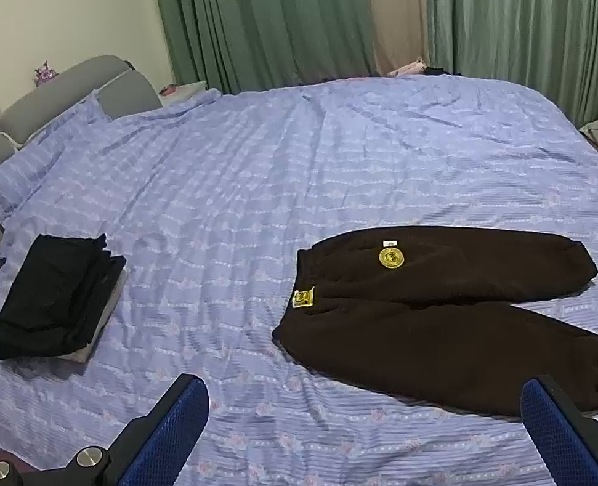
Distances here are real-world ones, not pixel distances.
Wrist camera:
1. What's the distance between the spot at pixel x=284, y=394 and the spot at pixel x=233, y=81? Tell me briefly.
Approximately 2.51 m.
2. What's the distance between the spot at pixel x=252, y=39 and the spot at pixel x=334, y=224? Tell me briefly.
Approximately 2.17 m.
3. What's the distance between the spot at pixel x=226, y=4 and the spot at pixel x=561, y=461? Tell me briefly.
Approximately 2.77 m.
4. How much distance separates the camera from the spot at pixel x=284, y=394? Tell me briefly.
Maybe 0.51 m.
5. At what distance from the camera does the spot at pixel x=561, y=461 appear? Tell me briefly.
About 0.07 m from the camera.
6. Ranking the spot at pixel x=233, y=81 and the spot at pixel x=501, y=44 by distance from the camera, which comes out farther? Tell me briefly.
The spot at pixel x=233, y=81 is the farther one.
